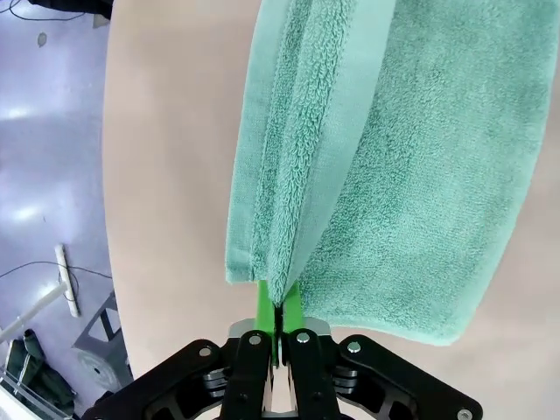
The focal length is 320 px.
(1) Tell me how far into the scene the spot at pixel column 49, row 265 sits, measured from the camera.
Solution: 62.9 in.
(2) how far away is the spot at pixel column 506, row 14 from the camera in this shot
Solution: It's about 4.4 in away.
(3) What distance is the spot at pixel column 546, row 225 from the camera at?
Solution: I'd estimate 5.9 in.
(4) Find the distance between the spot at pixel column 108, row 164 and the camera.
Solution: Roughly 7.9 in.
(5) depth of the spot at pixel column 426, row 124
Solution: The camera is 5.7 in from the spot at pixel column 426, row 124.
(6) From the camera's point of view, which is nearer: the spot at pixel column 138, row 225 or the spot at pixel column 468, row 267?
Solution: The spot at pixel column 468, row 267 is in front.
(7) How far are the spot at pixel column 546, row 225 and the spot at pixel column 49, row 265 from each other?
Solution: Estimated: 85.9 in.
